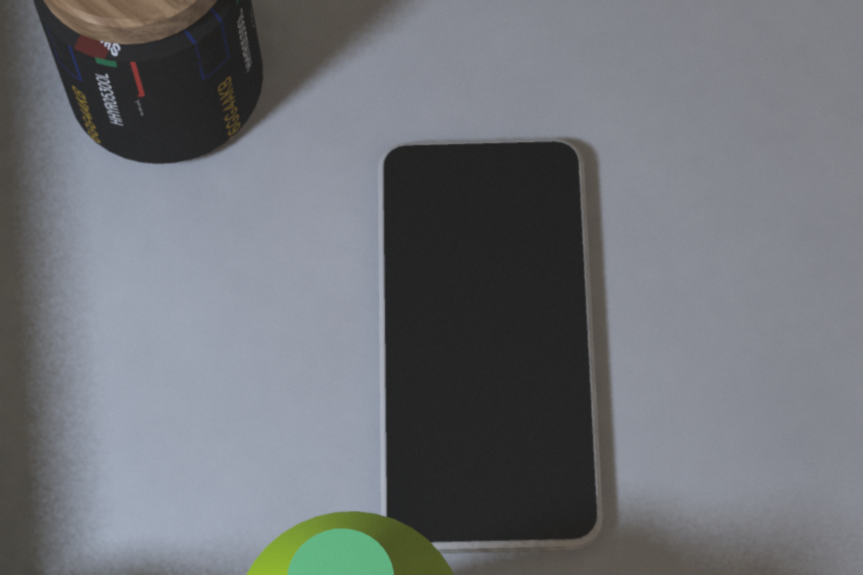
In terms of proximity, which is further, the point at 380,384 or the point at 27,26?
the point at 27,26

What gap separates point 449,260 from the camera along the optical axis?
79.0 centimetres

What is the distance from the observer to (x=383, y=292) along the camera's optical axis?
0.785 metres

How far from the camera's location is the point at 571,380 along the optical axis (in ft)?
2.524

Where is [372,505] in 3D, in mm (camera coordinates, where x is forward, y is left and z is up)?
(760, 21, -76)

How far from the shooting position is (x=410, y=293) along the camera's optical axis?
785 millimetres

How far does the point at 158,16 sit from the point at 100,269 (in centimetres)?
11.6

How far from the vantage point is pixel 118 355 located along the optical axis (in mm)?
786

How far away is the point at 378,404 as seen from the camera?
2.545 feet

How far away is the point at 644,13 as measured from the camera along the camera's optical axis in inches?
33.09

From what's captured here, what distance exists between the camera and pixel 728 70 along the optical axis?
0.829m

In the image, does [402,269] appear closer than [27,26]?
Yes

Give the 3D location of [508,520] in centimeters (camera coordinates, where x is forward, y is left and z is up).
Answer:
(74.8, -2.7, -8.1)

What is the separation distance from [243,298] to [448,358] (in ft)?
0.264

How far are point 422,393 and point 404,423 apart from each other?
0.013 m

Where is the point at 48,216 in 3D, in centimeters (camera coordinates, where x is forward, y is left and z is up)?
(81.0, 14.3, 2.7)

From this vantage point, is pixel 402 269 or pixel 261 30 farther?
pixel 261 30

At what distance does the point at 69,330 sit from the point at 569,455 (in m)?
0.188

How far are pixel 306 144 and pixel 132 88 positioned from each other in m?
0.085

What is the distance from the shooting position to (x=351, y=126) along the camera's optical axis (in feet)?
2.699

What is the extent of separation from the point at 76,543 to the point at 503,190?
0.659ft
